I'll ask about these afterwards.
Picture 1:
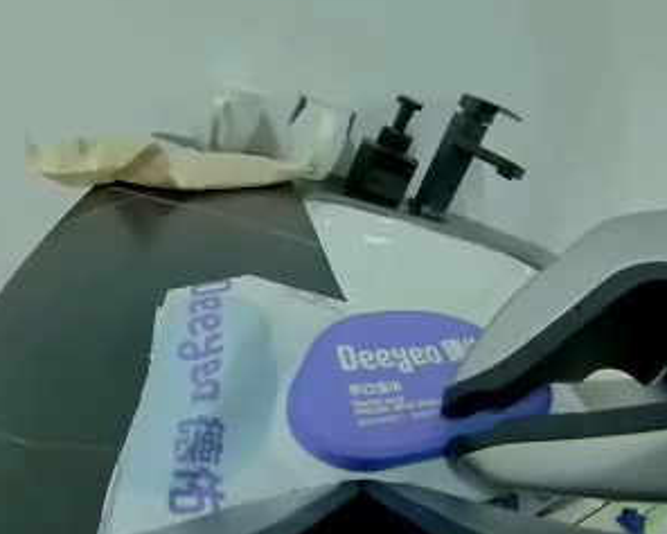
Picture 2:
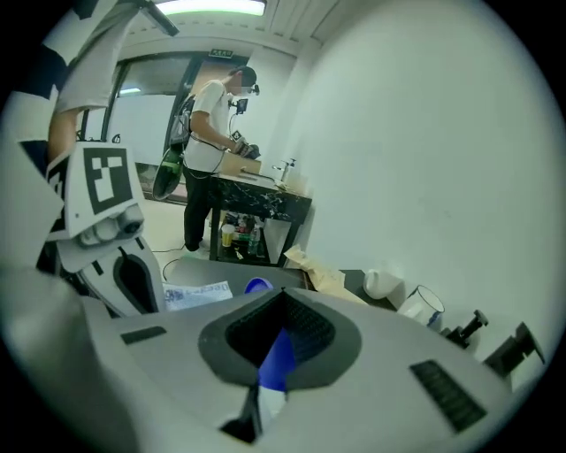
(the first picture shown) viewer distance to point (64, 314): 5.1 inches.
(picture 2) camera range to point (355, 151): 17.9 inches.
